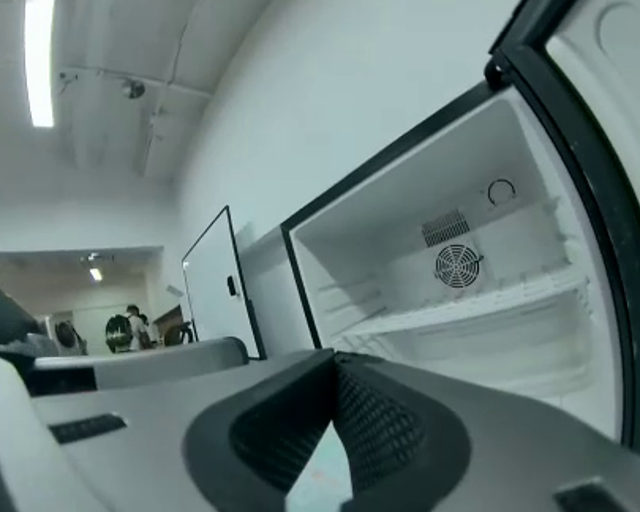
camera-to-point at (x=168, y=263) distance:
259.4 cm
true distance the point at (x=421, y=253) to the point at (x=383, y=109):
57.5 cm
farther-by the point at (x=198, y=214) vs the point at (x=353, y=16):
135.0 cm
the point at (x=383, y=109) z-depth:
71.6 cm
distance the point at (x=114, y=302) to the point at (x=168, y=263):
215.2 cm
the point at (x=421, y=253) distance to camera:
43.7 cm
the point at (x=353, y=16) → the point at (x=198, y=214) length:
197.3 cm
